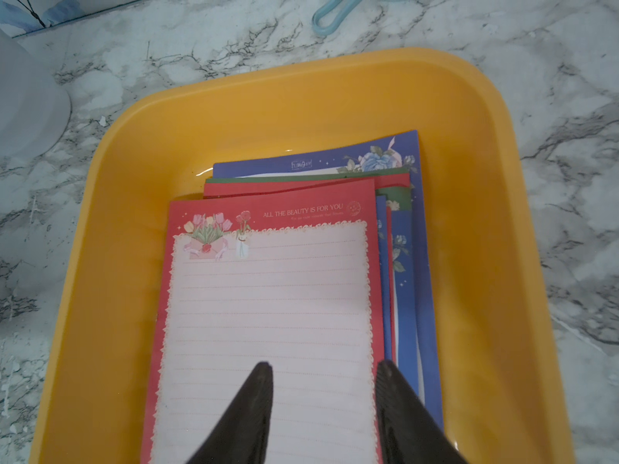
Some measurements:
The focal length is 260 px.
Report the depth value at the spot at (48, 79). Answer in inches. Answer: 10.9 in
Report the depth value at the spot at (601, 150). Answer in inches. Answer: 6.6 in
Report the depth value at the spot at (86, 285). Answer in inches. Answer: 6.0 in
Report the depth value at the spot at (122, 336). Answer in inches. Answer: 6.6 in
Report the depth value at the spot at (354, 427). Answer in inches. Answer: 6.3 in
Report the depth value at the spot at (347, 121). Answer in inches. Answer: 6.7 in
